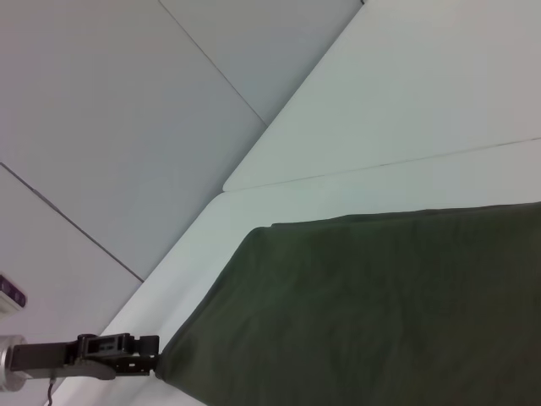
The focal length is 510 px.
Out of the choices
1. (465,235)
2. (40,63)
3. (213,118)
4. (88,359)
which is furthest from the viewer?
(213,118)

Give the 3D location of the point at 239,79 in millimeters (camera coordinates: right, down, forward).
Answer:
(-71, -248, 1020)

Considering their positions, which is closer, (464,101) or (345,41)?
(464,101)

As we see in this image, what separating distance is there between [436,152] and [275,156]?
1.276ft

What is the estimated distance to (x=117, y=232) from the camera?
2.823 ft

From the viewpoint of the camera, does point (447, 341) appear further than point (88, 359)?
No

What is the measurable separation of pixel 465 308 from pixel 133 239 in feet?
2.090

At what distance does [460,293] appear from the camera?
1.218 ft

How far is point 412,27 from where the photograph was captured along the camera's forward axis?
86.6 centimetres

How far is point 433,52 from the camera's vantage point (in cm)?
73.1

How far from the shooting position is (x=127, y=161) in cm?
87.7

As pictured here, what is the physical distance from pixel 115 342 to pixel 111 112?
0.439 meters

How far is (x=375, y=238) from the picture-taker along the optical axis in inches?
19.44

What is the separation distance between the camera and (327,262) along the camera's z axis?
0.524 metres

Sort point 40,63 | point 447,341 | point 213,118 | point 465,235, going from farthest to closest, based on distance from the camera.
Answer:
point 213,118 > point 40,63 > point 465,235 > point 447,341

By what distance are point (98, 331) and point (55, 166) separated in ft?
0.892

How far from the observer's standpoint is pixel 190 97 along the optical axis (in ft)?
3.134

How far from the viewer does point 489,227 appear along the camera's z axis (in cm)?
39.7

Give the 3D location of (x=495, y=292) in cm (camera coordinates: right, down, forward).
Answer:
(14.9, 5.9, 35.0)

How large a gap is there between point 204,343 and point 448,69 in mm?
448

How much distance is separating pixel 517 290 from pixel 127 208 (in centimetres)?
67.4

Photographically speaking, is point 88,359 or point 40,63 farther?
point 40,63

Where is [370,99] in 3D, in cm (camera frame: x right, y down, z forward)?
(14.2, -15.7, 76.5)
